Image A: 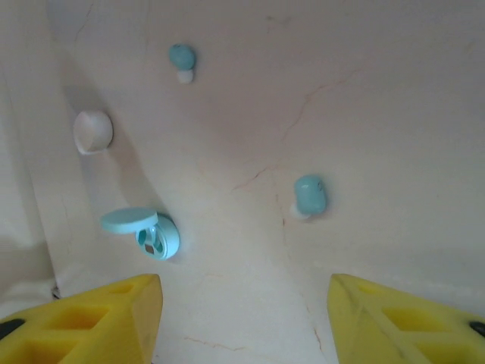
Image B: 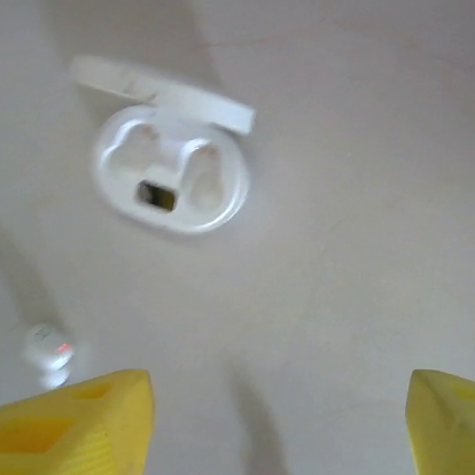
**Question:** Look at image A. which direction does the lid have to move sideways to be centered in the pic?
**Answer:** right

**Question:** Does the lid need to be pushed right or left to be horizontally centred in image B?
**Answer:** right

